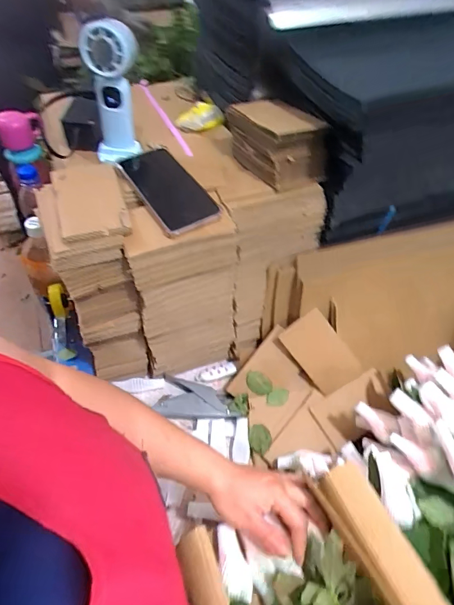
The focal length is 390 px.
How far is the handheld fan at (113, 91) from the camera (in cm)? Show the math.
Endpoints: (102, 18), (127, 159)
Real span ≈ 19.8 cm
Apparent span = √((127 − 102)² + (159 − 18)²) = 143 px
Depth = focal length × real span / apparent span = 390 × 19.8 / 143 = 54.0 cm
